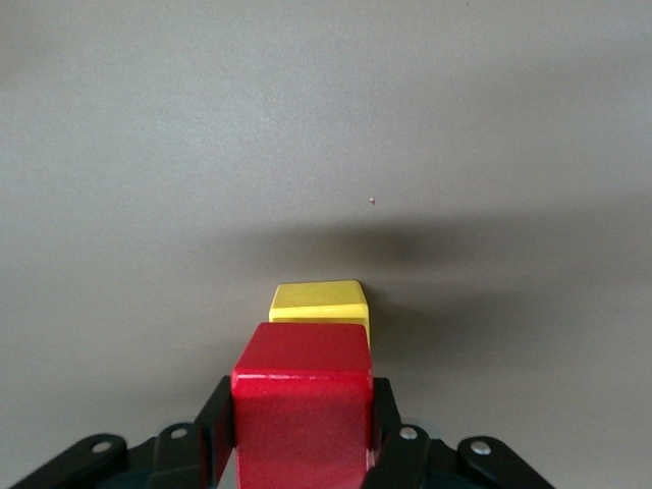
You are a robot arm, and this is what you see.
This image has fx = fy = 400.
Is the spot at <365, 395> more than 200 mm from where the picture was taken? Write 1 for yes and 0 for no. 0
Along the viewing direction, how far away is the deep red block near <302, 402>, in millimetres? Approx. 131 mm
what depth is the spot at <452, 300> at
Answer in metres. Approx. 0.243 m
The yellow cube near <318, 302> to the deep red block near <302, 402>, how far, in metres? Approx. 0.077 m
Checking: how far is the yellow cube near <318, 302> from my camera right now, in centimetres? Approx. 20.4 cm
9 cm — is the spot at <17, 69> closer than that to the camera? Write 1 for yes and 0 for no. 0
